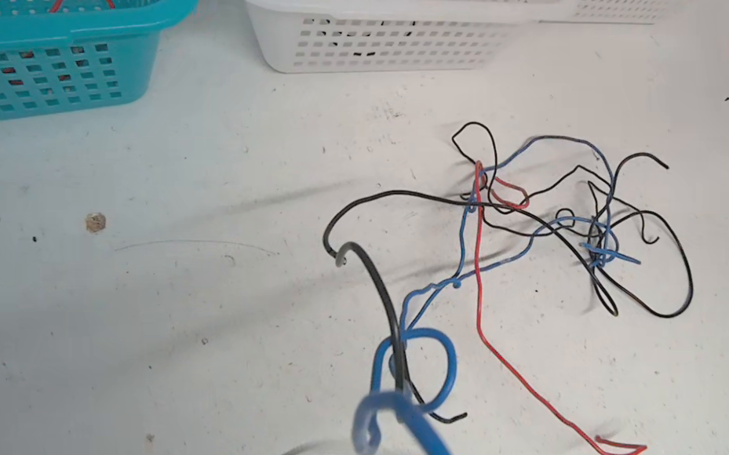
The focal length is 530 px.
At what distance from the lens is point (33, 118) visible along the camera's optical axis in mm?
378

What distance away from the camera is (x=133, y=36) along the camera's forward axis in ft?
1.06

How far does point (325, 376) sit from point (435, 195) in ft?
0.50

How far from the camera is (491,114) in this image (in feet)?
1.50

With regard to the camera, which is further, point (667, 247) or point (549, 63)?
point (549, 63)

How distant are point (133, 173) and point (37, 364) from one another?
11.6 centimetres

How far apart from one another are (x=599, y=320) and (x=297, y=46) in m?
0.30

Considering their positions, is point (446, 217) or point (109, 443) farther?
point (446, 217)

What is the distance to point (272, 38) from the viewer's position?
0.38m

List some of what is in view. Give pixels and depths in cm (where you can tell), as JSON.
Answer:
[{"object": "small blue knot", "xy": [605, 252], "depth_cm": 40.7}, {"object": "blue cable", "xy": [428, 438]}]

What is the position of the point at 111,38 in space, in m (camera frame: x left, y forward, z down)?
(0.132, 0.315, -0.097)

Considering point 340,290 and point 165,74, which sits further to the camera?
point 165,74

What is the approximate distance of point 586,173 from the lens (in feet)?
1.46

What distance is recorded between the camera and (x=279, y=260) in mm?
368

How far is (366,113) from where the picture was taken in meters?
0.43

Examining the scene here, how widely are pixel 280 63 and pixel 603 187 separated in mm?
289

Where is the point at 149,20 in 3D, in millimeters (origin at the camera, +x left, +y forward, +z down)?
(110, 306, -104)

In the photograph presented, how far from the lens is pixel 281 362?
341 mm
